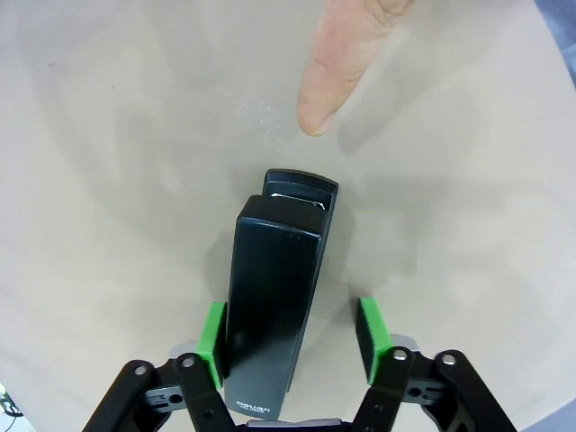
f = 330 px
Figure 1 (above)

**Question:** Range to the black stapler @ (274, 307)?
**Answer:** Close to 10.3 cm.

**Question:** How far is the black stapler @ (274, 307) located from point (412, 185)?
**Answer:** 8.3 cm

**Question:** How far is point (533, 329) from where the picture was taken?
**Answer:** Estimated at 14.7 cm.

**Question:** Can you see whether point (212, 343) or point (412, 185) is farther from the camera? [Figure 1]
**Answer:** The more distant is point (412, 185).

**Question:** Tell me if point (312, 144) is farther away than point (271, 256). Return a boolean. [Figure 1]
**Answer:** True

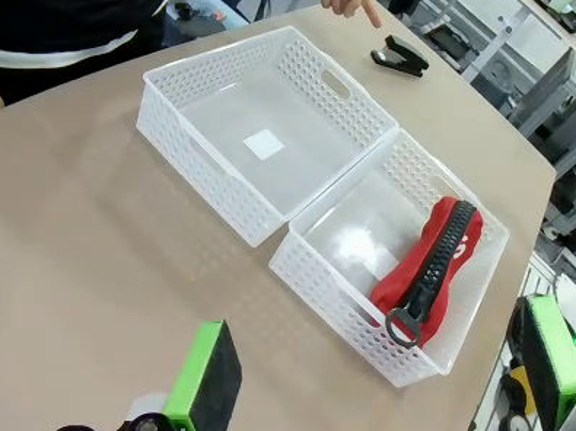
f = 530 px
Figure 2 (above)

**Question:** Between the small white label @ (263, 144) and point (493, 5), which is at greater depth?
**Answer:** Point (493, 5) is more distant.

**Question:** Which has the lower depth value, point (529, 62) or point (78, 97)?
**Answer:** Point (78, 97) is closer.

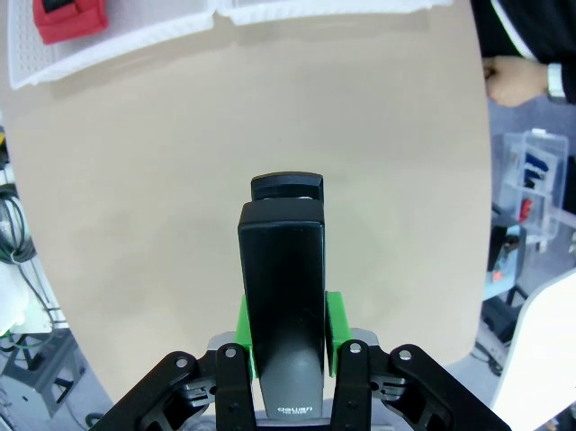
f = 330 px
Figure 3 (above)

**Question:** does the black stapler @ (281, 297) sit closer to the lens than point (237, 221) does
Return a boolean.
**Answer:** True

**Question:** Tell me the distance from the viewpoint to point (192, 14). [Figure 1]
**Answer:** The camera is 13.3 cm from point (192, 14).

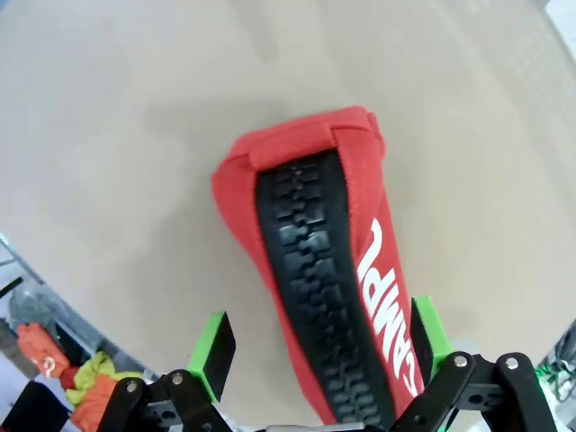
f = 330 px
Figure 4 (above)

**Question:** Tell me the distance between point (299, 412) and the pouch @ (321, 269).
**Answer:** Best guess: 20.3 cm.

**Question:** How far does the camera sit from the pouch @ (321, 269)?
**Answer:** It's roughly 9.7 cm from the lens.

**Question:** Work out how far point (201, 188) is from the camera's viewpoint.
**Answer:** I'd estimate 18.8 cm.

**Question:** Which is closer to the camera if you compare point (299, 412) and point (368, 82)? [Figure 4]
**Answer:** Point (368, 82), it seems.

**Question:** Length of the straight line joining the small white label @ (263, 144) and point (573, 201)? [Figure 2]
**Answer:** 244.2 cm

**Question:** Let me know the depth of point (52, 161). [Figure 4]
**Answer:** About 17.3 cm from the camera.

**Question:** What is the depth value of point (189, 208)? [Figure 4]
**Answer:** Somewhere near 19.0 cm.

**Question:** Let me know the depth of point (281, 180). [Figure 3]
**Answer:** 12.7 cm, roughly.

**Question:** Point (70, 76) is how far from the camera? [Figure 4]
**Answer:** 16.1 cm from the camera.

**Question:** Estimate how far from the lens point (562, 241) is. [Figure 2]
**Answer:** I'd estimate 257.4 cm.

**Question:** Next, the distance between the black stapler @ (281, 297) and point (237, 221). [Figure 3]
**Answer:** roughly 25.6 cm

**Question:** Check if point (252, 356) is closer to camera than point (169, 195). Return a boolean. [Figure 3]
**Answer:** True

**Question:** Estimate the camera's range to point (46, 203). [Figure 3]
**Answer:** Close to 32.2 cm.

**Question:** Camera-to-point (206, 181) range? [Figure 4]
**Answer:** 18.7 cm.

